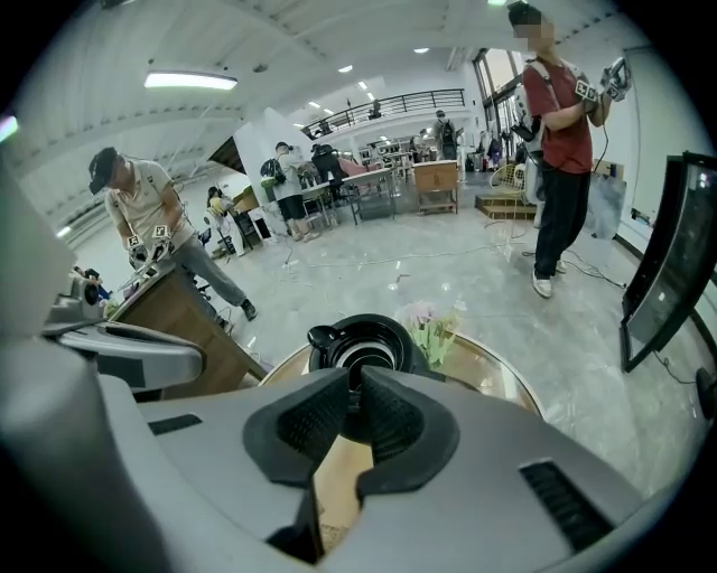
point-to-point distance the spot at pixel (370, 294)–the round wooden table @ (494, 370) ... 0.98 meters
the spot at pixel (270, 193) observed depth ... 2.81 meters
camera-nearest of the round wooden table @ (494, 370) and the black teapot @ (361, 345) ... The black teapot
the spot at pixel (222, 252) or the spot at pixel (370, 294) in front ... The spot at pixel (370, 294)
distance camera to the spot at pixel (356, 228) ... 2.49 meters
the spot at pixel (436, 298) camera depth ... 1.02 meters
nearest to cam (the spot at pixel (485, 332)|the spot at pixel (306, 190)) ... The spot at pixel (485, 332)
